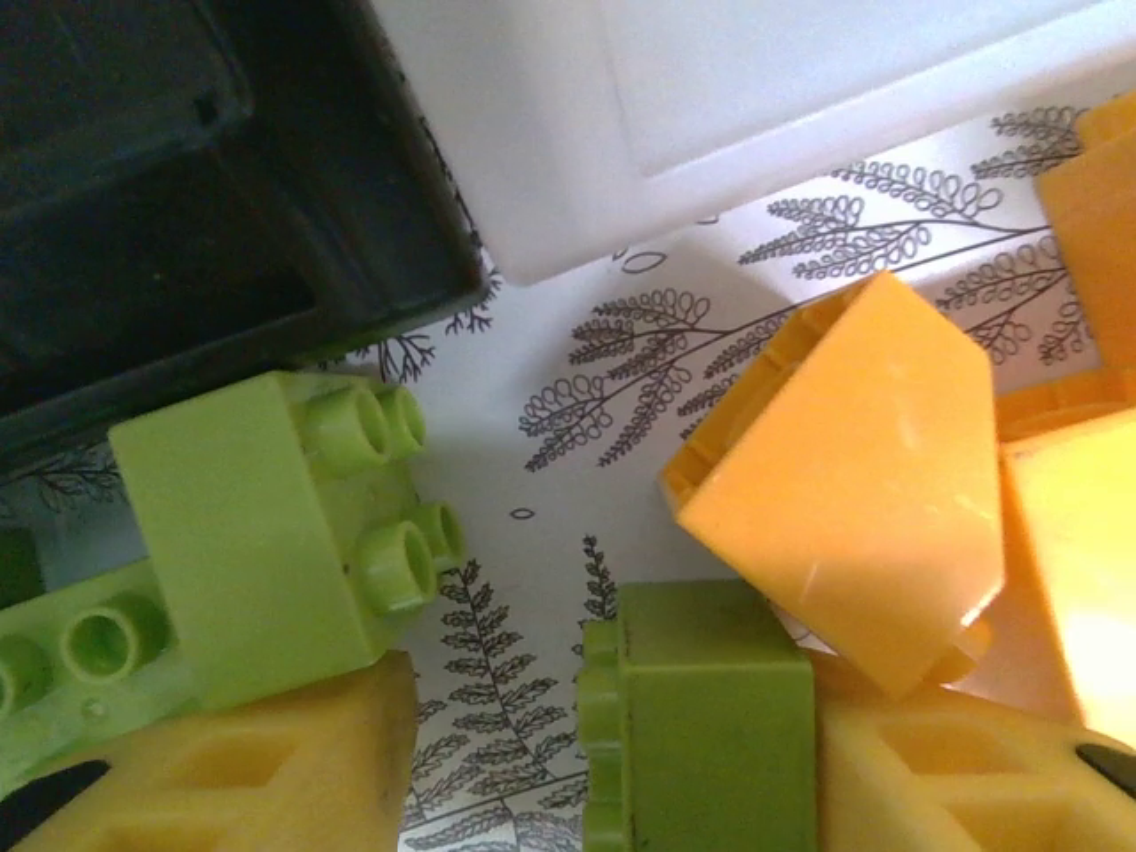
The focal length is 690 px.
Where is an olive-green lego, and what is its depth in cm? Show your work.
Position in the image: (696, 682)
Edge pixels: (579, 716), (813, 716)
Apparent span = 813 - 579 = 234 px
Actual span ≈ 2.4 cm
Depth = focal length · actual span / apparent span = 690 · 2.4 / 234 = 7.1 cm
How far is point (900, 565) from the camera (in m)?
0.066
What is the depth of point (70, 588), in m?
0.084
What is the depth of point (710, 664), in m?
0.069
